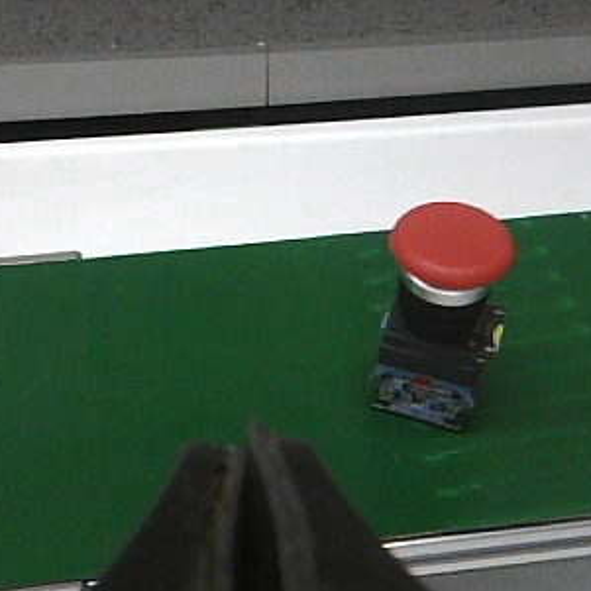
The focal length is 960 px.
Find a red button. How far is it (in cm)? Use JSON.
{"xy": [448, 244], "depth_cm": 30.0}
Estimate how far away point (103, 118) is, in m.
0.59
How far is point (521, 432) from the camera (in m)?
0.34
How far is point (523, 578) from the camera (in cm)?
33.3
